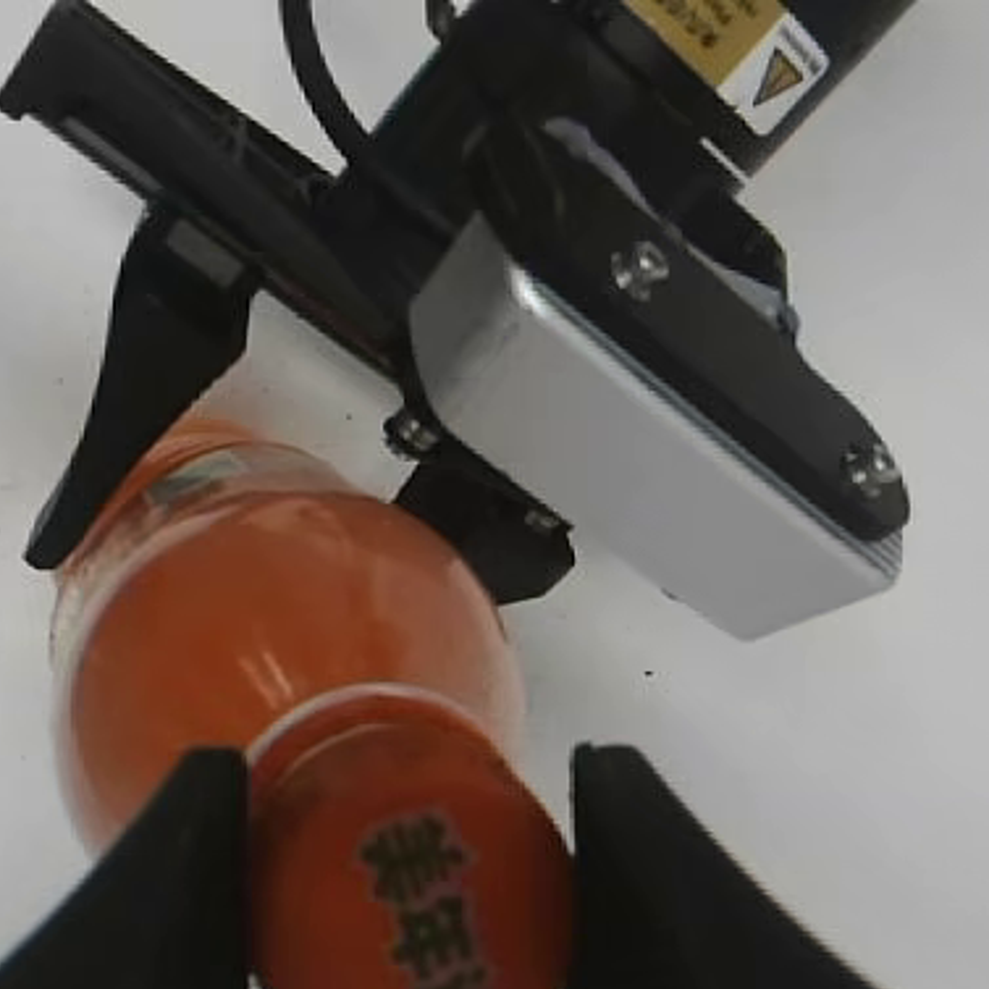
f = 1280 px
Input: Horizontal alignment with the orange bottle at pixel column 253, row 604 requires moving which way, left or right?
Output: left
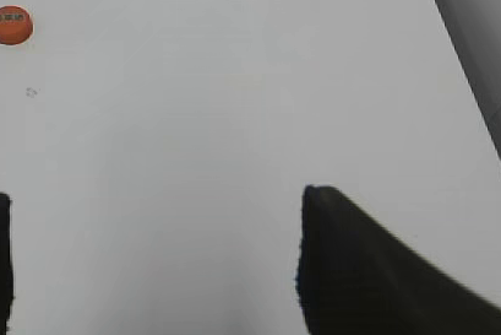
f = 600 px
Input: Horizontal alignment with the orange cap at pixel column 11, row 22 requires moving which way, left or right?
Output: left
